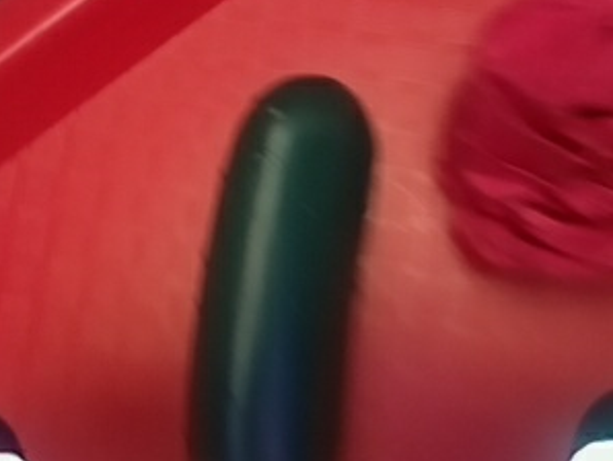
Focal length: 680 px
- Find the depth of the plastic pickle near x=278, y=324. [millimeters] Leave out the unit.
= 110
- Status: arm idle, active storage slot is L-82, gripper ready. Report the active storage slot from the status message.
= L-82
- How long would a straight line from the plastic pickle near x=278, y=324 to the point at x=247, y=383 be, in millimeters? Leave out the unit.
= 11
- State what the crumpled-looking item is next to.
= It is to the right of a long, dark green object.
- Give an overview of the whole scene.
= A smooth, dark green object lies on a red surface, with a wrinkled, deep pink or red item off to the right. A raised red edge crosses the upper left corner, and small dark and bright shapes show at the two lower corners. The picture is somewhat blurry.
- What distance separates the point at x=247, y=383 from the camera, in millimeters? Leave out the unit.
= 110
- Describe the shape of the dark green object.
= It is long and roughly cylindrical with a rounded end.
